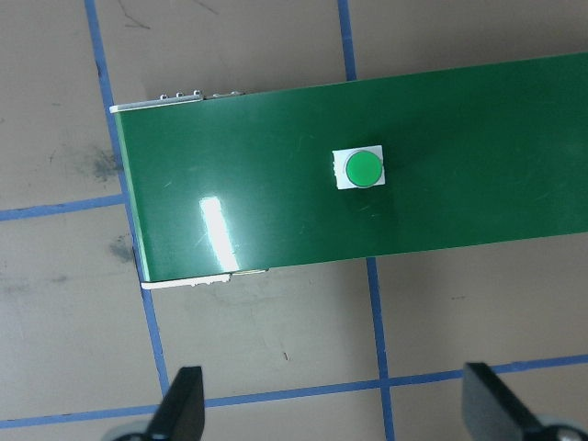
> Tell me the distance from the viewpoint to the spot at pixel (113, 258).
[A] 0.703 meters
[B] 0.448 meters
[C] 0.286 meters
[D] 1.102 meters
B
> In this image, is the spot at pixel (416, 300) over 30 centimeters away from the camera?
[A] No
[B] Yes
B
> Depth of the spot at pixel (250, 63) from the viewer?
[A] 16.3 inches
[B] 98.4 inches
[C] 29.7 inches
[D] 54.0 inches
A
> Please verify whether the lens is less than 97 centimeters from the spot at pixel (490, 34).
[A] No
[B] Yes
B
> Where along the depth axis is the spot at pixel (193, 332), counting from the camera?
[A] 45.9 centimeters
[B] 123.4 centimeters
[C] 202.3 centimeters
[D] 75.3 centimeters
A
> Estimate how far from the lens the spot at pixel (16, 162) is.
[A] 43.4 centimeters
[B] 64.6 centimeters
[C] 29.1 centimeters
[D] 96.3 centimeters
A
